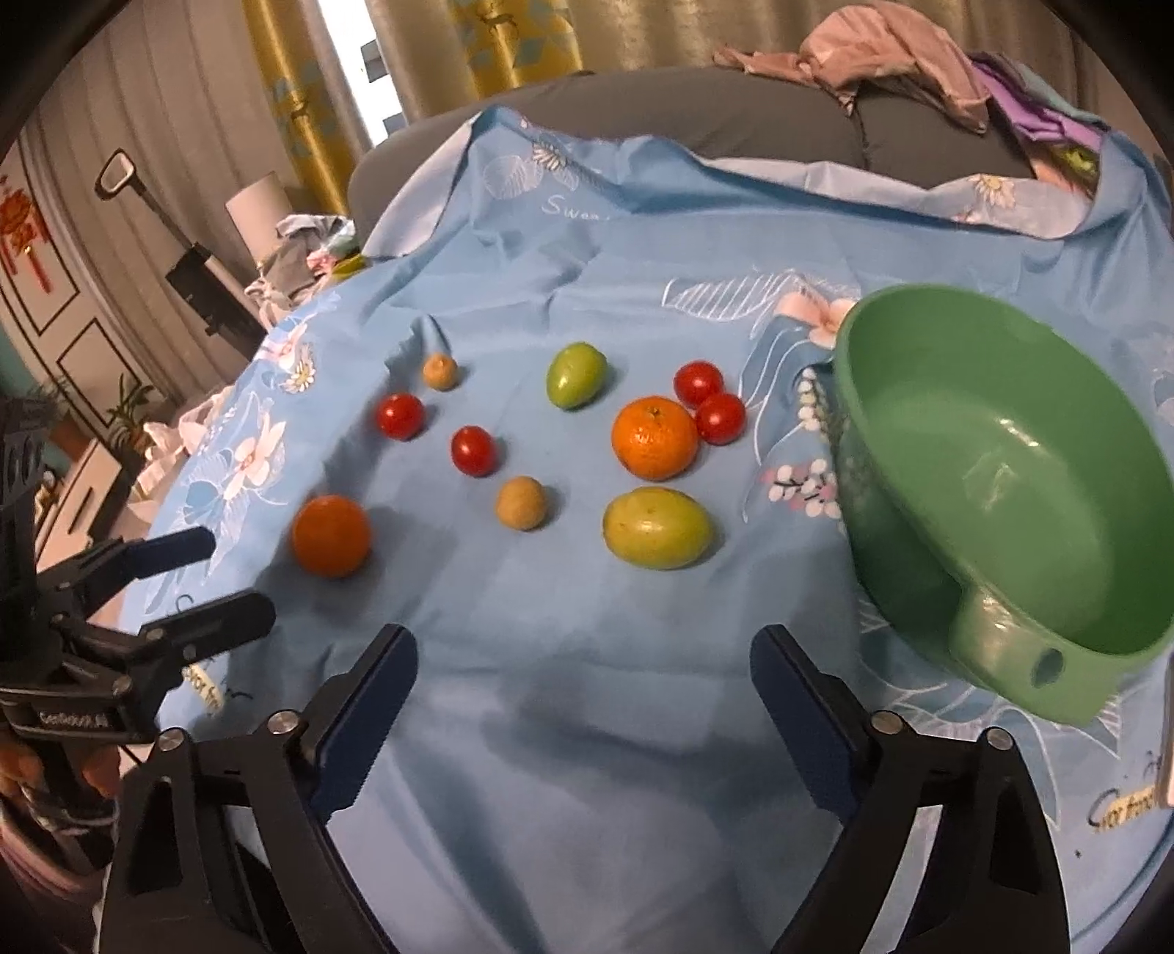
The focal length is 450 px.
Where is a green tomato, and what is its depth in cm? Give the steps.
Location: (577, 376)
Edges: (551, 361), (598, 392)
Span in the image = √((598 - 551)² + (392 - 361)²) = 56 px
Actual span ≈ 3.4 cm
Depth = focal length · actual span / span in the image = 450 · 3.4 / 56 = 27.3 cm
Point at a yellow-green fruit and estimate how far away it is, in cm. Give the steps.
Location: (654, 528)
Edges: (602, 528), (712, 528)
Span in the image = 712 - 602 = 110 px
Actual span ≈ 4.5 cm
Depth = focal length · actual span / span in the image = 450 · 4.5 / 110 = 18.4 cm
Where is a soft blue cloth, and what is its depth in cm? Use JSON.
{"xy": [585, 780], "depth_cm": 14.1}
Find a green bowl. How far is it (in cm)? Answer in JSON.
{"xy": [968, 412], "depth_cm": 18.7}
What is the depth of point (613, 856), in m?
0.125
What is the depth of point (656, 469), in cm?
21.1
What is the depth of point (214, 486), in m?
0.320
